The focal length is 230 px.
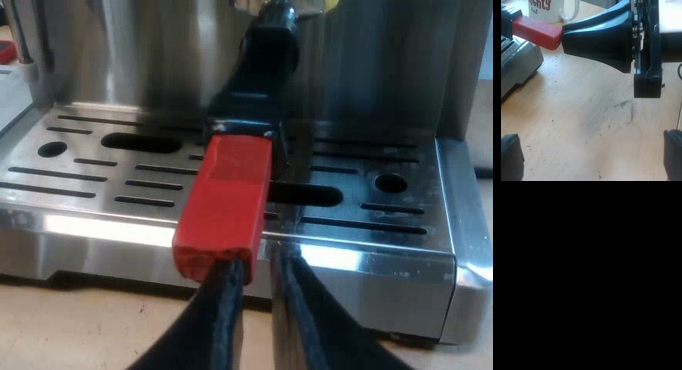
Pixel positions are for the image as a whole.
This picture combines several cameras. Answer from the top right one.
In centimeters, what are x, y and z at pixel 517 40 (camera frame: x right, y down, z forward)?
(-11.9, -8.0, 36.6)

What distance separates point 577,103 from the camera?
369 mm

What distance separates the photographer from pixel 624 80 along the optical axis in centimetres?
42.7

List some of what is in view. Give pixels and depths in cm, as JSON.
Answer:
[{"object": "white mug", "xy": [547, 9], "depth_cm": 49.9}, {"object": "wooden tabletop", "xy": [587, 113], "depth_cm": 35.7}]

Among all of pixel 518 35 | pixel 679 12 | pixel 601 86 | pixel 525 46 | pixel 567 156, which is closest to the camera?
pixel 679 12

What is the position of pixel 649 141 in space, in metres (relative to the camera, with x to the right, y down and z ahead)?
(0.084, 0.075, 0.336)

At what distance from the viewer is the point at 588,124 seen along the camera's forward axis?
1.123 feet

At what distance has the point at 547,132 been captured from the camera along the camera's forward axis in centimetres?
32.1

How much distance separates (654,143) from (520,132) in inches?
7.56

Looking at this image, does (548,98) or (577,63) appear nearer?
(548,98)

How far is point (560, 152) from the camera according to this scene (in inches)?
11.91

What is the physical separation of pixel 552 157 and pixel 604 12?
7.42 inches

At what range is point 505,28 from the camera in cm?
22.4

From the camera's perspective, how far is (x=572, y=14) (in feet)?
1.890

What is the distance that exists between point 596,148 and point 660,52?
0.616ft

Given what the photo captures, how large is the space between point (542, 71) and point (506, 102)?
0.298 feet

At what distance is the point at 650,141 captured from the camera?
0.338 metres

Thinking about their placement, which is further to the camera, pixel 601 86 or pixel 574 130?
pixel 601 86
